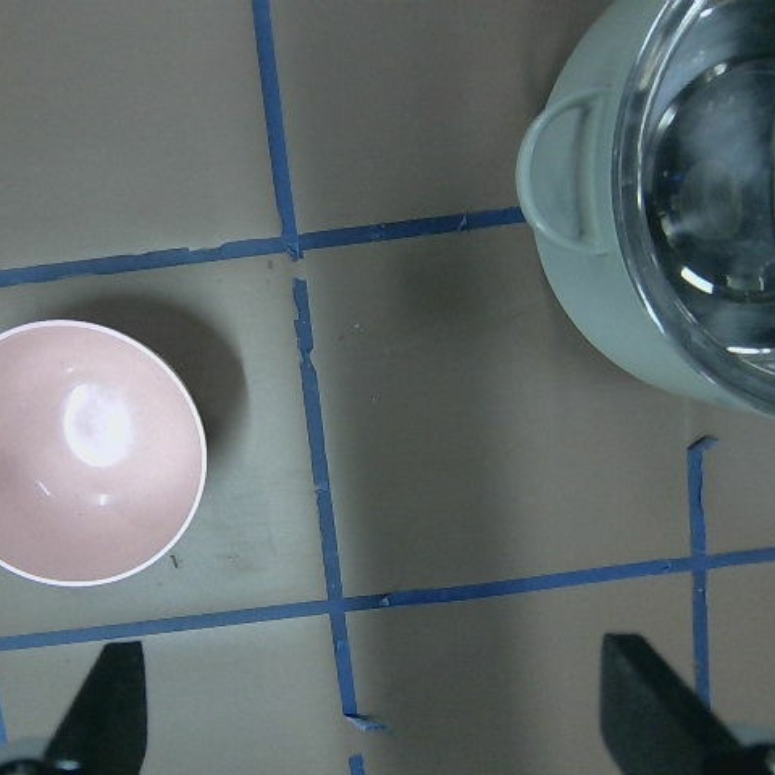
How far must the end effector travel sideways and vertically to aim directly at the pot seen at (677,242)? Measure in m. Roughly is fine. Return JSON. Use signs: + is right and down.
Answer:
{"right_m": 0.18, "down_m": -0.11}
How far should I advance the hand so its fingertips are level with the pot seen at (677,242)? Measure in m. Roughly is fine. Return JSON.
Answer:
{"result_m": 0.26}
